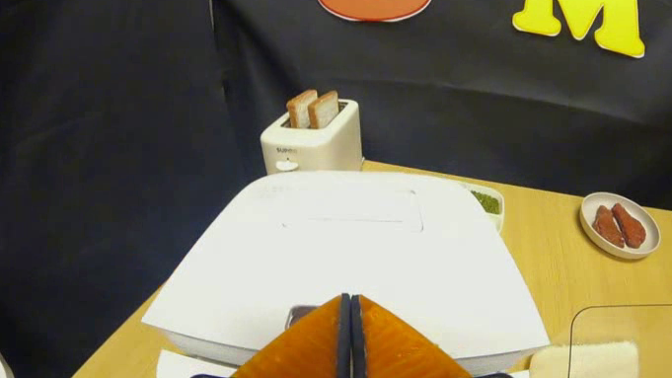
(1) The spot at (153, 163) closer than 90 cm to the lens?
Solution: Yep
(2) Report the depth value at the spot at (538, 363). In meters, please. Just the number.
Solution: 0.26
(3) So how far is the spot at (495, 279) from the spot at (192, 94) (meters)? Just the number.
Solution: 0.75
